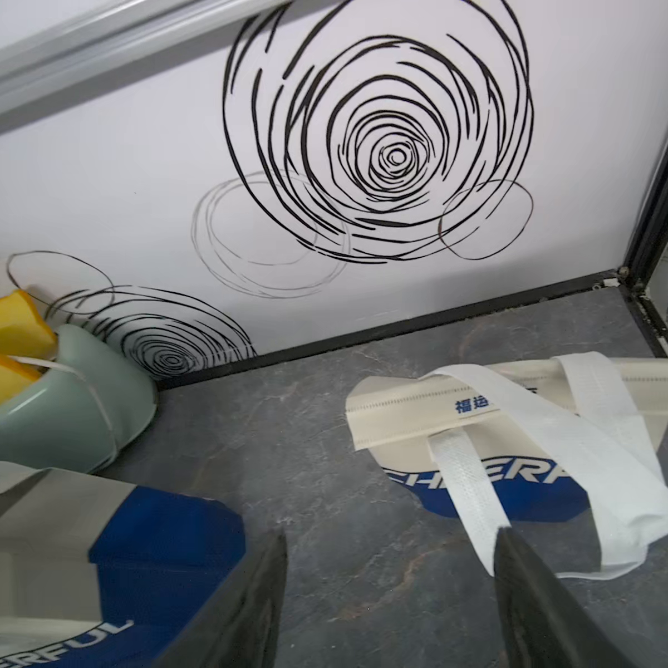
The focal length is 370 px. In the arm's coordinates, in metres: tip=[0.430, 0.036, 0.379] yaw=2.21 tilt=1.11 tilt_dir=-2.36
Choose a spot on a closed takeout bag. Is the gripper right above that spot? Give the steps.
Closed takeout bag: pixel (513, 452)
Spot straight below the gripper: (488, 603)
Gap right in the image ≈ 0.041 m
Gap up in the image ≈ 0.080 m
Image right, in the arm's axes = (cos(yaw), sin(yaw)) = (cos(2.21), sin(2.21)) = (-0.597, 0.803)
Image up, in the arm's axes = (-sin(yaw), cos(yaw)) = (-0.803, -0.597)
Move = gap right · image right + gap up · image up = 0.041 · (-0.597, 0.803) + 0.080 · (-0.803, -0.597) = (-0.089, -0.015) m
New position = tip + move = (0.430, 0.036) + (-0.089, -0.015) = (0.341, 0.021) m
Distance to move = √((-0.089)² + (-0.015)²) = 0.090 m
Lined up (within 0.02 m)? 0.090 ≥ 0.02, so no
